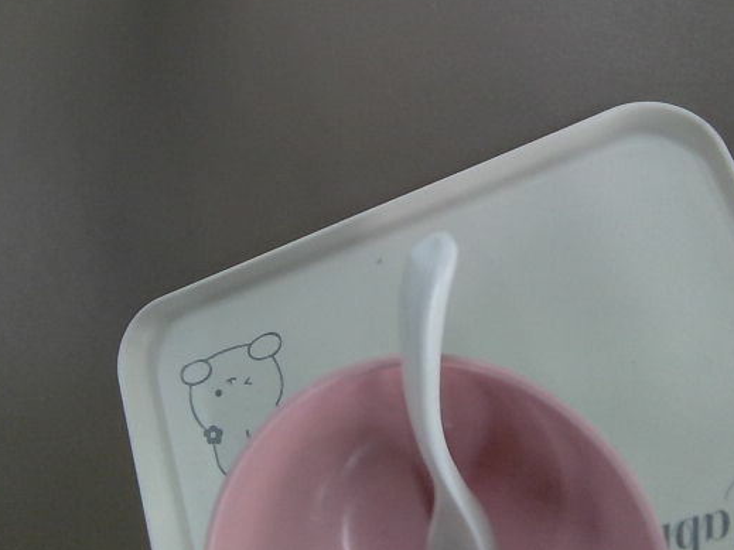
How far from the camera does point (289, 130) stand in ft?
1.14

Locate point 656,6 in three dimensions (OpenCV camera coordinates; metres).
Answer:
(0.133, -0.124, 0.295)

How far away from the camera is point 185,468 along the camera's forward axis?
0.34 metres

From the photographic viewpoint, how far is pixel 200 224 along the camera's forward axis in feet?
1.17

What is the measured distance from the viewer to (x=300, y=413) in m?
0.22

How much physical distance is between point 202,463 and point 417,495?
0.425 feet

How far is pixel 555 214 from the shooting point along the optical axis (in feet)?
0.96

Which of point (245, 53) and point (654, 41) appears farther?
point (245, 53)

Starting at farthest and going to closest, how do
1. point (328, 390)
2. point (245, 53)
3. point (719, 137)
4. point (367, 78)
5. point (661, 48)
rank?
point (245, 53) > point (367, 78) > point (661, 48) > point (719, 137) > point (328, 390)

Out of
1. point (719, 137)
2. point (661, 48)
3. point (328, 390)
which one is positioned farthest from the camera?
point (661, 48)

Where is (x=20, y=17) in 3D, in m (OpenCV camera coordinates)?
(-0.230, -0.171, 0.426)

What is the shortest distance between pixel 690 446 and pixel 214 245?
0.24 m

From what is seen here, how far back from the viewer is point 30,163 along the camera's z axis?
0.40 m

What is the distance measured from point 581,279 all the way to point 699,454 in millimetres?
83

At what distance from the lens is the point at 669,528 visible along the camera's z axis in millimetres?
263

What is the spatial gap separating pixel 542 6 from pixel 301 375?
0.704 ft

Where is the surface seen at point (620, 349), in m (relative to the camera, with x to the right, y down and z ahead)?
(0.107, 0.032, 0.278)

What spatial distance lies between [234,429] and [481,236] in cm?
15.5

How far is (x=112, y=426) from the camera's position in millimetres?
354

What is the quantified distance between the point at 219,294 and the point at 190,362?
3.9 cm

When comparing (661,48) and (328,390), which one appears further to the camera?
(661,48)

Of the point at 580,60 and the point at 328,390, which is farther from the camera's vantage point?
the point at 580,60

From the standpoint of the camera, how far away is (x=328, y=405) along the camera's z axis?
0.22m
